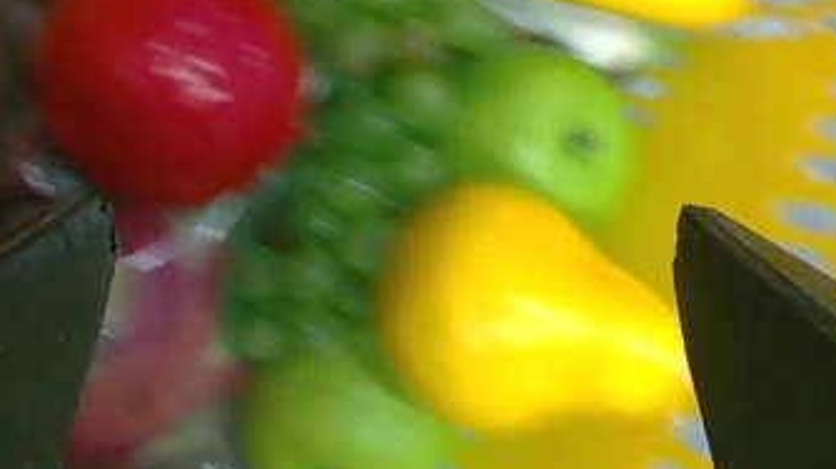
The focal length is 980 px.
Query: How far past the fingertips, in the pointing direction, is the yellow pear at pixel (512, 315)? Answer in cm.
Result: Moving straight along its axis, the tool tip reaches the level of the yellow pear at pixel (512, 315) after 4.3 centimeters.
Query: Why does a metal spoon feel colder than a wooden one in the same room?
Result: Metal conducts heat away from your hand faster than wood does.
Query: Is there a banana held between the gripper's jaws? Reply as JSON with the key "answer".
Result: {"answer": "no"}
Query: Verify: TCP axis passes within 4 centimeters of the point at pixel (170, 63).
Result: no
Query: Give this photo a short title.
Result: Gripper Over Colourful Fruit
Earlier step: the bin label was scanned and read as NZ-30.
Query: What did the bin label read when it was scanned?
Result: The bin label read NZ-30.
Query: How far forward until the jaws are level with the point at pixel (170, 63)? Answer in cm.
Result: To be level with the point at pixel (170, 63), the gripper must still advance 8.3 centimeters.
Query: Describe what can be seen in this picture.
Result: Two dark gripper jaws frame a blurry pile of fruit, with a yellow pear, green fruit and a round red one on and beside a yellow surface.
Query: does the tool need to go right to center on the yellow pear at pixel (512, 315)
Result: yes
